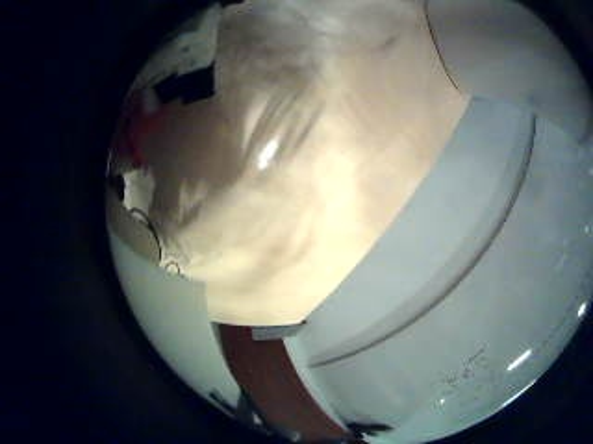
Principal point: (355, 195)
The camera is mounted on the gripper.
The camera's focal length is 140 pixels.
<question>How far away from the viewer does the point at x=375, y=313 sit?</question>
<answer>The distance from the camera to the point at x=375, y=313 is 55.4cm.</answer>
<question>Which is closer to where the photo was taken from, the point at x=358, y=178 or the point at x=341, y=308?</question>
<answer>Looking at the point at x=358, y=178 and the point at x=341, y=308, the camera sits closer to the point at x=358, y=178.</answer>
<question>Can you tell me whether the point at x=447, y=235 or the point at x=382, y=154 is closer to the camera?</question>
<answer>Of the point at x=447, y=235 and the point at x=382, y=154, the shallower in depth is the point at x=382, y=154.</answer>
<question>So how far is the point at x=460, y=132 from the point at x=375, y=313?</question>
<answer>From the point at x=460, y=132 to the point at x=375, y=313 it is 97.8cm.</answer>
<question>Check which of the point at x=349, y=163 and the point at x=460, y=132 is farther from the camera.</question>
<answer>When the point at x=349, y=163 and the point at x=460, y=132 are compared by camera distance, the farther is the point at x=460, y=132.</answer>
